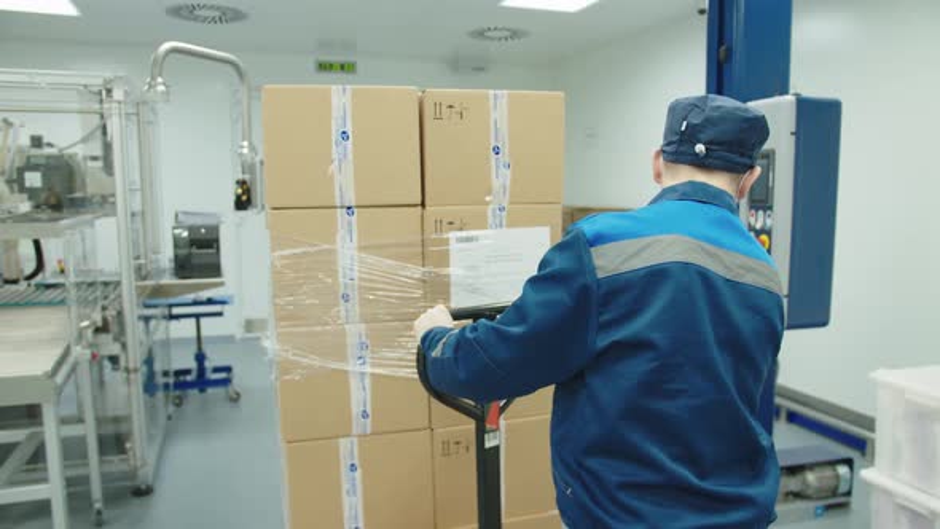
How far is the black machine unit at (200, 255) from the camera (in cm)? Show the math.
Endpoints: (197, 224), (197, 278)
True size ≈ 32.7 cm
Size in the image = 278 - 224 = 54 px
Focal length ≈ 620 px
Distance = focal length × true size / size in the image = 620 × 32.7 / 54 = 375.4 cm
